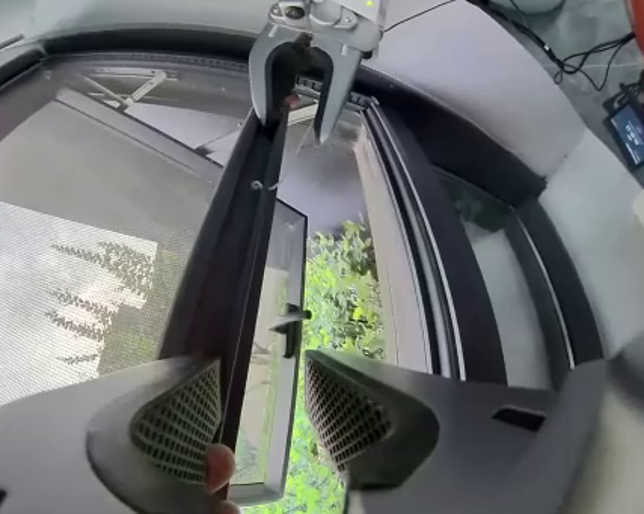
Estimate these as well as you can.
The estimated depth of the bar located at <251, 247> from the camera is 0.116 m.
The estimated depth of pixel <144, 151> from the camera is 0.394 m.
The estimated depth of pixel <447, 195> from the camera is 0.297 m.
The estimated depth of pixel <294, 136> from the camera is 0.480 m.
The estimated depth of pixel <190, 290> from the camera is 0.096 m.
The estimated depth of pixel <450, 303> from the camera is 0.179 m.
